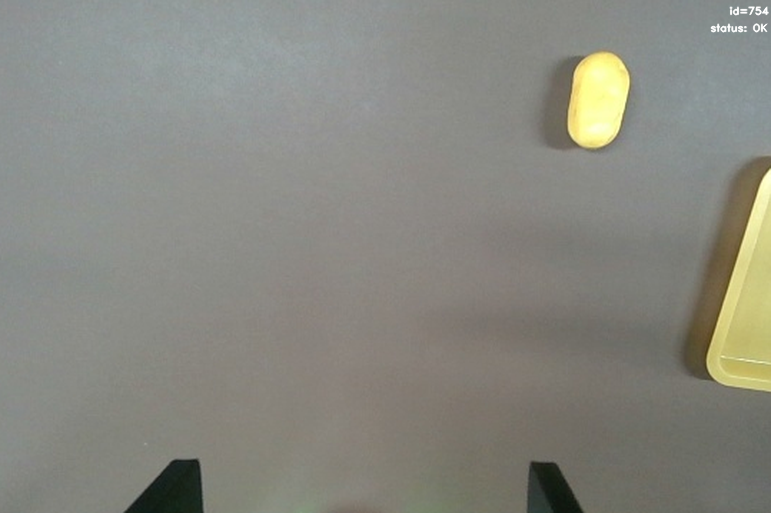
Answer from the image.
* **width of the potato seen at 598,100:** 2.1 in
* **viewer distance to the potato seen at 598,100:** 20.8 in
